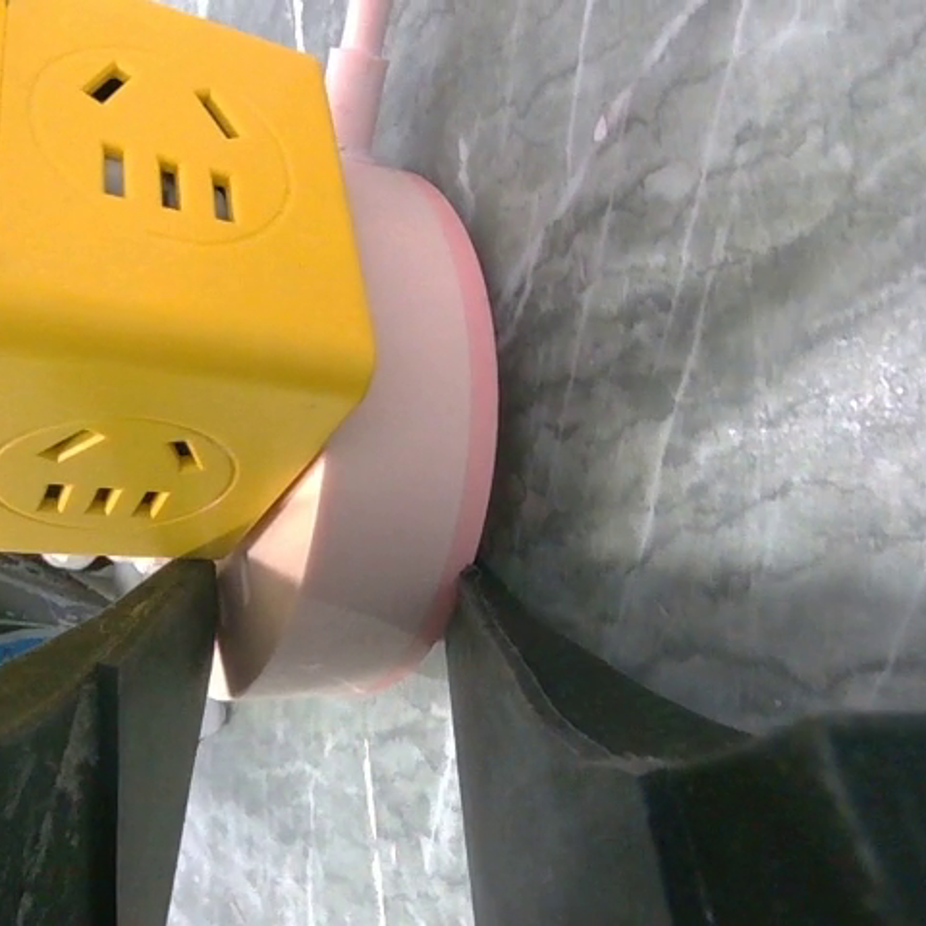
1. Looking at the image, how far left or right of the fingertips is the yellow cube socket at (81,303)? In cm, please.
2.4 cm to the left, roughly.
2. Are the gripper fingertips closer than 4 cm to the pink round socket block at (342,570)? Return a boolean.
True
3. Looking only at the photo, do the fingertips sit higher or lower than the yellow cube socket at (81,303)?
In the photo, the fingertips appear lower than the yellow cube socket at (81,303).
